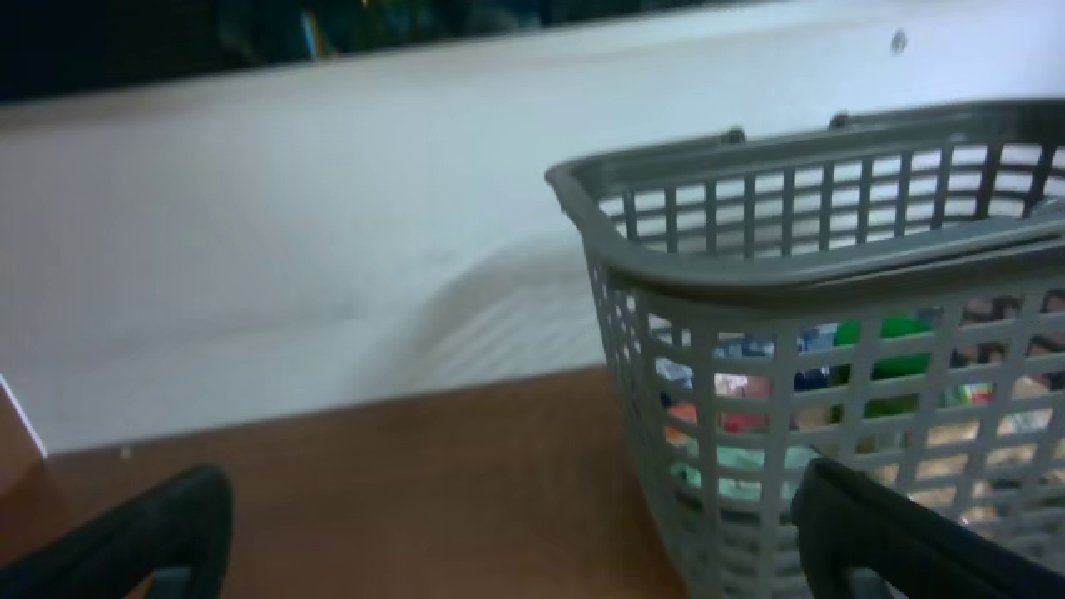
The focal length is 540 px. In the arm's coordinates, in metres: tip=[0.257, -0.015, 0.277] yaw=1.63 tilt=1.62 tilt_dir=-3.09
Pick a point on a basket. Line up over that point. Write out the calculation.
Basket: pixel (826, 265)
Where the gripper would land: below the image
Offset right in the image ≈ 0.109 m
Offset up in the image ≈ 0.118 m
Image right, in the arm's axes = (cos(yaw), sin(yaw)) = (cos(1.63), sin(1.63)) = (-0.059, 0.998)
Image up, in the arm's axes = (-sin(yaw), cos(yaw)) = (-0.998, -0.059)
Move = offset right × image right + offset up × image up = 0.109 × (-0.059, 0.998) + 0.118 × (-0.998, -0.059) = (-0.124, 0.102) m
Target = tip + move = (0.257, -0.015) + (-0.124, 0.102) = (0.133, 0.087) m
Distance to move = √((-0.124)² + 0.102²) = 0.161 m
Lined up already (within 0.02 m)? 0.161 ≥ 0.02, so no
